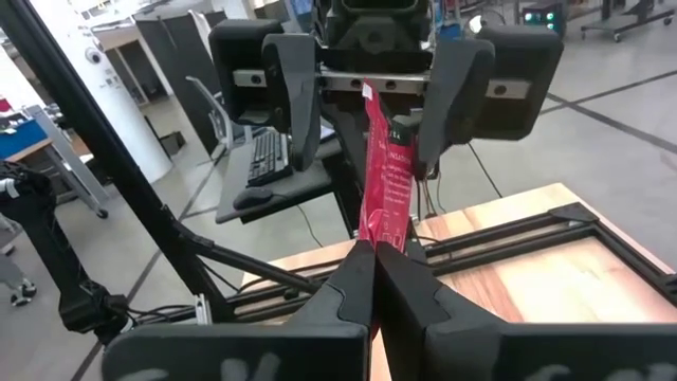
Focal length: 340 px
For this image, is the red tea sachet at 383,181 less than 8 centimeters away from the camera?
No.

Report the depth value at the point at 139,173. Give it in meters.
0.529 meters.

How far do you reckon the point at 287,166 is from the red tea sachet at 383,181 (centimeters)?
98.3 centimeters.

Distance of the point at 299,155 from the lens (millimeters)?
147 millimeters.

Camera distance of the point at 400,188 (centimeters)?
12.9 centimeters.

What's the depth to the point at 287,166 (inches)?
42.8 inches.

